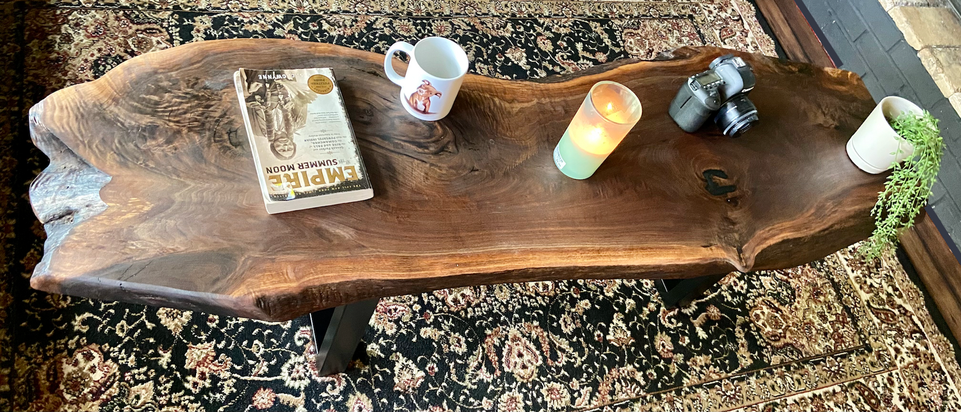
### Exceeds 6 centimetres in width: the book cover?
yes

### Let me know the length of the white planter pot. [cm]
12.5

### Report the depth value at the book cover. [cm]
83.3

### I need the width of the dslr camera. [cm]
13.5

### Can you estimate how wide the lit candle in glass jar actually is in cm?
7.0

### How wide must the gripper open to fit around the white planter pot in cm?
8.8

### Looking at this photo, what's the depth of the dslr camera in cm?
99.9

